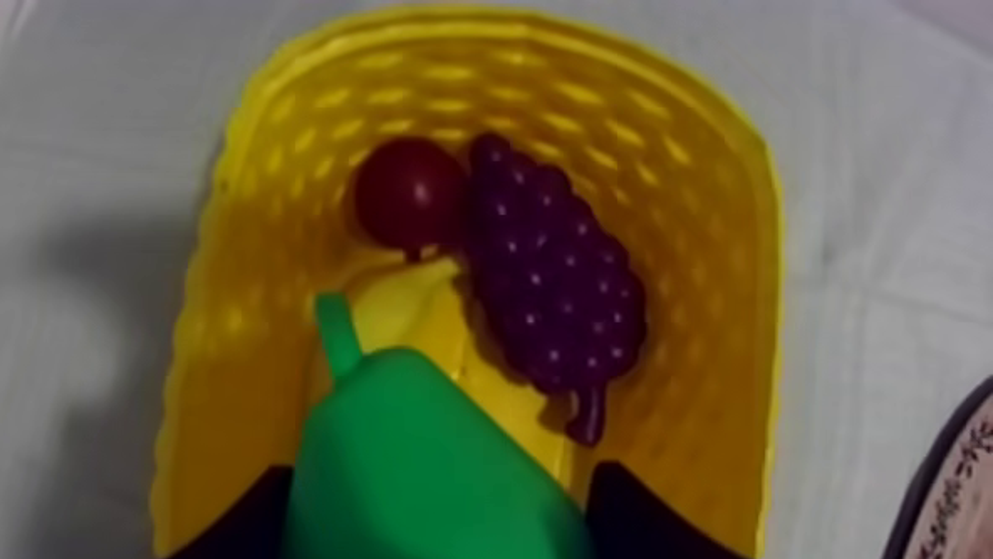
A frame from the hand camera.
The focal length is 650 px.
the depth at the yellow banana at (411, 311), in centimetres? 28 centimetres
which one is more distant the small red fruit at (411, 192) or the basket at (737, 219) the small red fruit
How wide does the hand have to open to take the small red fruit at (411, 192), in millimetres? 47 millimetres
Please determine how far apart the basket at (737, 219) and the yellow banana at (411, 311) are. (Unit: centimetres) 14 centimetres
